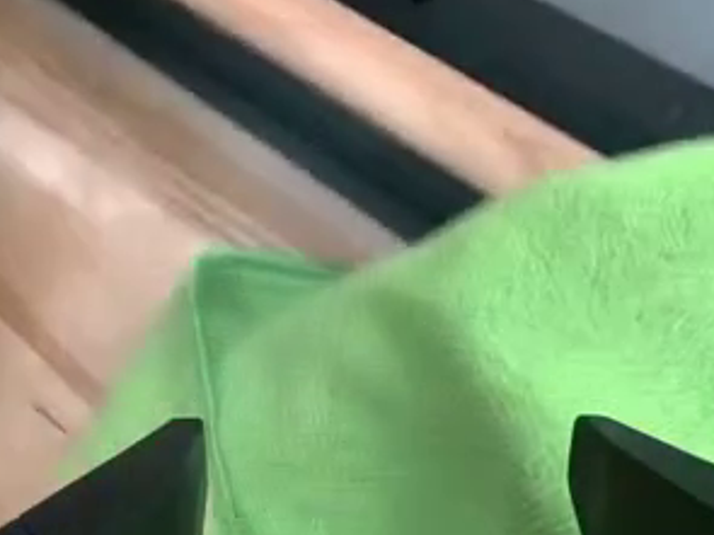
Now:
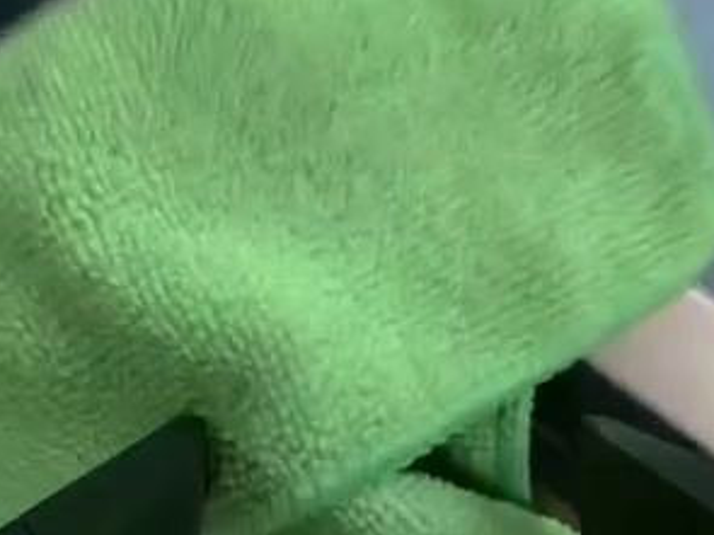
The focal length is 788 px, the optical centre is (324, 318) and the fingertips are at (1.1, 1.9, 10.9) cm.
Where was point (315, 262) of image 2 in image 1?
[638, 379]
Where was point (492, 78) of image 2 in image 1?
out of view
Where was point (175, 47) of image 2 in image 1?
[556, 229]
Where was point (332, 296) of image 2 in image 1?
[648, 405]
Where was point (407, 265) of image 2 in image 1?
[706, 390]
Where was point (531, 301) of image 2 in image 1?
out of view
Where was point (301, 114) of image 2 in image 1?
[636, 276]
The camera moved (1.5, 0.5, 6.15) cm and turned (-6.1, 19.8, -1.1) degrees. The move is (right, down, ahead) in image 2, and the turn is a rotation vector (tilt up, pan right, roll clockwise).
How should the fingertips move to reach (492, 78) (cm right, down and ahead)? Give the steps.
Same point in image 1: out of view, so can't triangulate
Depth ~ 11.1 cm
Right of the camera = (x - centre x) * depth / focal length = (492 - 324) * 11.1 / 788 = 2.4 cm
Down from the camera = (y - centre y) * depth / focal length = (78 - 318) * 11.1 / 788 = -3.4 cm
Offset = (right, down, depth) - fingertips = (2.4, -3.4, 11.1) - (1.1, 1.9, 10.9) = (1.3, -5.3, 0.2) cm
Between the fingers? no
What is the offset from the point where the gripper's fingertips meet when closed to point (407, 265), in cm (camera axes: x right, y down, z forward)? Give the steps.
Same point in image 1: (706, 390)
Lens distortion: small
Corrected for the turn = (706, 390) rotated by (6.1, -19.8, 1.1) degrees = (406, 306)
Shift in y = 306 - 265 = 41 px
Pixels from centre = 306 - 318 = -12 px
Depth = (focal length * move down - pixels from centre * move ahead) / shift = (788 * 0.5 - (-12) * 6.15) / 41 = (394 - (-73.8)) / 41 = 467.8 / 41 = 11.4 cm
Right of the camera = (x - centre x) * depth / focal length = (407 - 324) * 11.4 / 788 = 1.2 cm
Down from the camera = (y - centre y) * depth / focal length = (265 - 318) * 11.4 / 788 = -0.8 cm
Offset = (right, down, depth) - fingertips = (1.2, -0.8, 11.4) - (1.1, 1.9, 10.9) = (0.1, -2.7, 0.5) cm
Between the fingers? no
